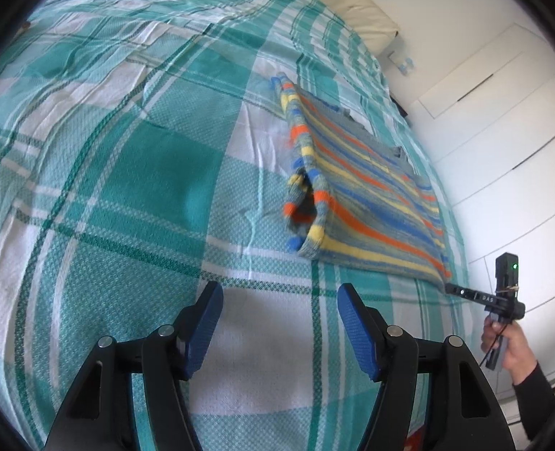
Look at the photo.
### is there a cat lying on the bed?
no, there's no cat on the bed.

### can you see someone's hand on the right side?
yes, at the right edge

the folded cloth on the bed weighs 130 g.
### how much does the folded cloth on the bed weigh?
it weighs 130 g.

### How far into the scene is pixel (363,264), counting from the camera? I need it in centimetres.
17.4

### Tell me the distance from the camera to the small striped garment at pixel (368,192). I need it in centimetres.
23.3

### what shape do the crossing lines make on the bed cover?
they make squares and rectangles, like a grid.

### Which one's further back, pixel (154,75) or pixel (419,71)?
pixel (419,71)

### Pixel (419,71) and pixel (350,117): distance? I need it in centimetres.
188.5

